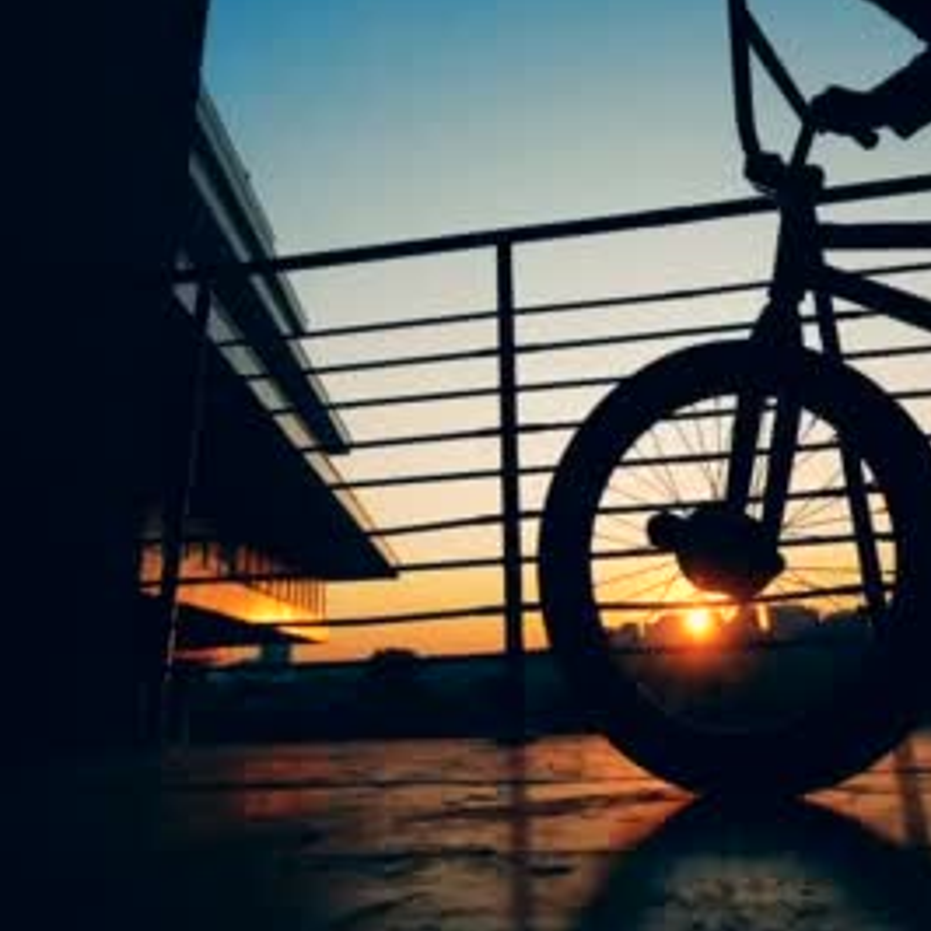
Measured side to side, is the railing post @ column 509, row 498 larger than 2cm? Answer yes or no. yes
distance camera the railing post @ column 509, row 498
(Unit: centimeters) 233.8cm
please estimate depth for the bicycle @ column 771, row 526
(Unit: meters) 1.492m
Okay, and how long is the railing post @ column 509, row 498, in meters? 1.020m
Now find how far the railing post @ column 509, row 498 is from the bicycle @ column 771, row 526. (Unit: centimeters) 93.4cm
